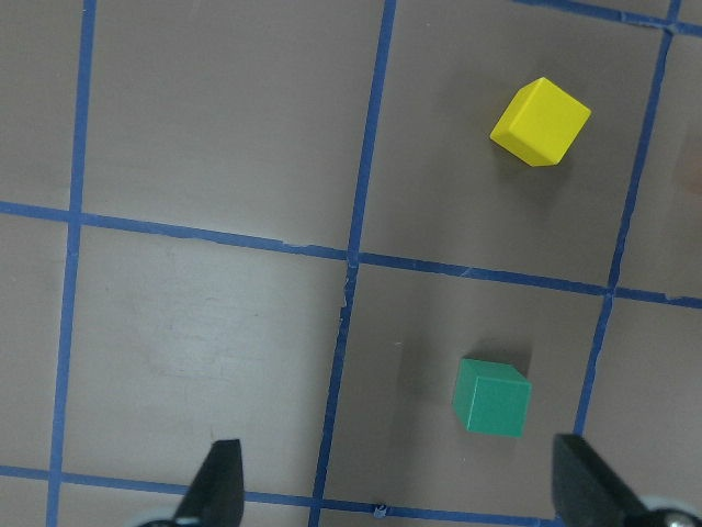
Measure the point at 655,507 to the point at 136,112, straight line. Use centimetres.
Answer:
Approximately 61.8 cm
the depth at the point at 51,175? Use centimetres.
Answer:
Approximately 42.6 cm
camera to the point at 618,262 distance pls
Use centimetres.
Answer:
Approximately 47.0 cm
